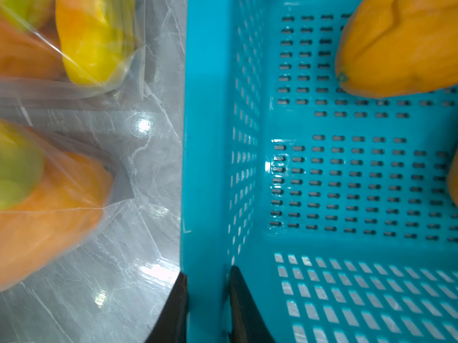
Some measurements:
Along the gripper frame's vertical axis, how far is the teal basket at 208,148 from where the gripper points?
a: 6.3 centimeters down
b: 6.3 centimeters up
b
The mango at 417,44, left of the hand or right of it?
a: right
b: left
a
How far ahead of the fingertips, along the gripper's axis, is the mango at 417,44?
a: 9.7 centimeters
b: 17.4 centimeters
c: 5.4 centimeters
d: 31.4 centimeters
c
